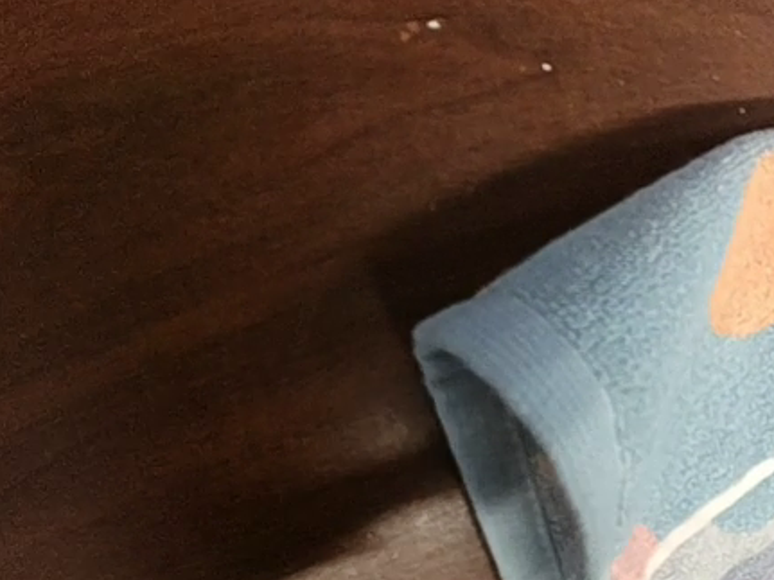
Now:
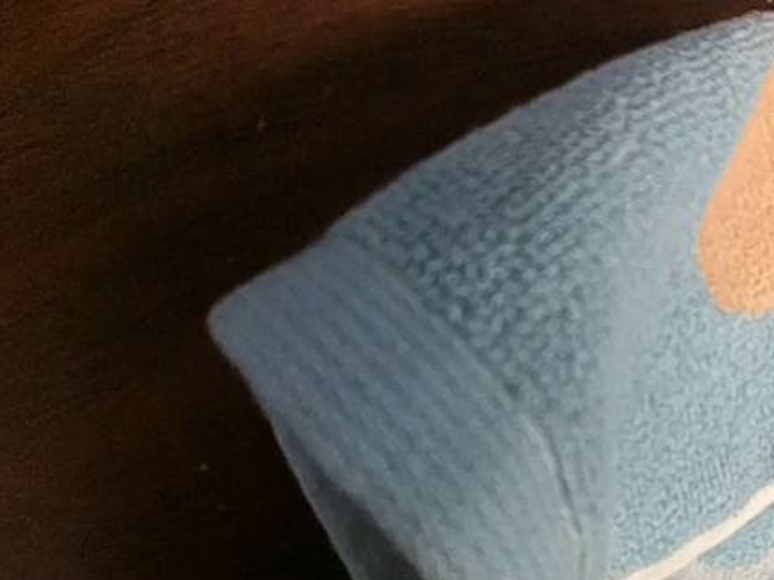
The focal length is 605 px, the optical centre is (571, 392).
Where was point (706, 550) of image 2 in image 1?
[717, 514]
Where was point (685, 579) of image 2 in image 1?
[702, 536]
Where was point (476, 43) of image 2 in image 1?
[556, 160]
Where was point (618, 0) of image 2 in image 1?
[640, 125]
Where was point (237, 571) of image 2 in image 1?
[394, 498]
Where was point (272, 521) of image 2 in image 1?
[422, 461]
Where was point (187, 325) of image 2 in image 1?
[383, 327]
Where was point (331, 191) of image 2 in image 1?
[473, 250]
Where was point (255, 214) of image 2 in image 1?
[429, 262]
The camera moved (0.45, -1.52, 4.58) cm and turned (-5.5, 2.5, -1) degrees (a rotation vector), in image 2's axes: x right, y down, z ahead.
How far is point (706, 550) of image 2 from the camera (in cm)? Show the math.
Match in image 1: (717, 514)
Lens distortion: small
Without the rotation = (717, 514) rotated by (5.5, -2.5, 1) degrees = (686, 456)
Parallax in y = 456 − 550 = -94 px
Pixels from centre = 456 − 392 = 64 px
Depth = (focal length × move down − pixels from centre × move ahead) ÷ parallax = (605 × (-1.52) − 64 × 4.58) ÷ (-94) = (-919.6 − 293.12) ÷ (-94) = -1212.72 ÷ (-94) = 12.9 cm
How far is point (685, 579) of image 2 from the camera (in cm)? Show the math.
Match in image 1: (702, 536)
Lens distortion: too large to triangulate
Depth by eye ≈ 12.0 cm
